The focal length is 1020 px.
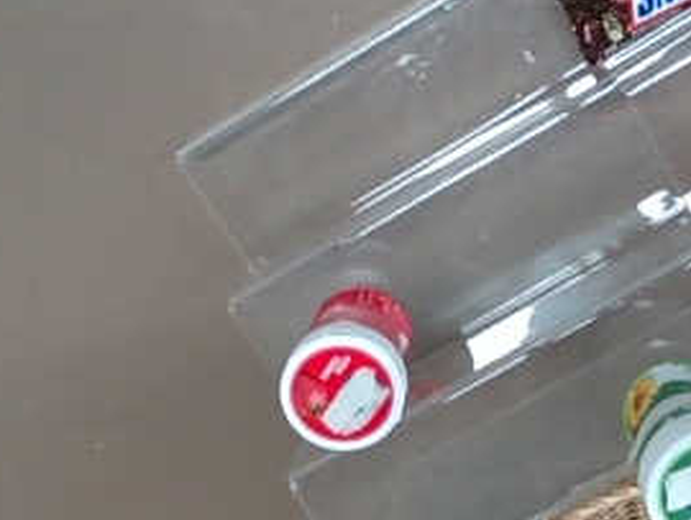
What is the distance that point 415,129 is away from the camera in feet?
1.829

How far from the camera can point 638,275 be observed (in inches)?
21.12

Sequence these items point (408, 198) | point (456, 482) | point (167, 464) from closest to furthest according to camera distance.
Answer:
point (456, 482)
point (408, 198)
point (167, 464)

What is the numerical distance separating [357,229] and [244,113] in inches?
3.43

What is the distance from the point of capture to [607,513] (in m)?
0.567

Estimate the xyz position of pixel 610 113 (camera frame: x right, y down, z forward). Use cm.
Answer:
(14.5, -8.0, 54.3)

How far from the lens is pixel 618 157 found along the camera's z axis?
54.7 centimetres

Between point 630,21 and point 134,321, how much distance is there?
32.6cm

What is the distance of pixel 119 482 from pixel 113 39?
26.0cm

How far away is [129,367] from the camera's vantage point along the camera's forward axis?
618 mm

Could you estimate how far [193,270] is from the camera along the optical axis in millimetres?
597

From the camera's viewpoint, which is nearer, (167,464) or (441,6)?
(441,6)

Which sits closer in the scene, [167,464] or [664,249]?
[664,249]

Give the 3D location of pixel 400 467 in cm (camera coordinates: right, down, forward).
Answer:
(2.8, 10.5, 51.9)

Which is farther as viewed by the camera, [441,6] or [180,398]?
[180,398]

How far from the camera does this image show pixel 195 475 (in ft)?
2.067

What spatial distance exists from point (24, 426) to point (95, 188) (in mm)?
153

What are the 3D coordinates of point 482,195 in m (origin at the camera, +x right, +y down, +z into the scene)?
(0.076, -0.035, 0.560)

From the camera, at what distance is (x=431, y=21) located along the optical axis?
21.36 inches

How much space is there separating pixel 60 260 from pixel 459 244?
22.5 cm

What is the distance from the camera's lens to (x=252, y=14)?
0.557 metres

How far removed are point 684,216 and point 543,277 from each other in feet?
0.284

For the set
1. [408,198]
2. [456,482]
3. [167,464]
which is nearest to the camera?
[456,482]
